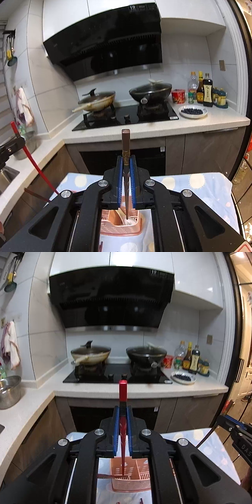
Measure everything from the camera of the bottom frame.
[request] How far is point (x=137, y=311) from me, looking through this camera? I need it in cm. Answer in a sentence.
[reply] Measured from the camera, point (x=137, y=311) is 90 centimeters away.
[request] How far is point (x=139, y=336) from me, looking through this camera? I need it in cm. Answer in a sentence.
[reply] Measured from the camera, point (x=139, y=336) is 113 centimeters away.
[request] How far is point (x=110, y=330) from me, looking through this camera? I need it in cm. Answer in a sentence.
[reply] Measured from the camera, point (x=110, y=330) is 109 centimeters away.
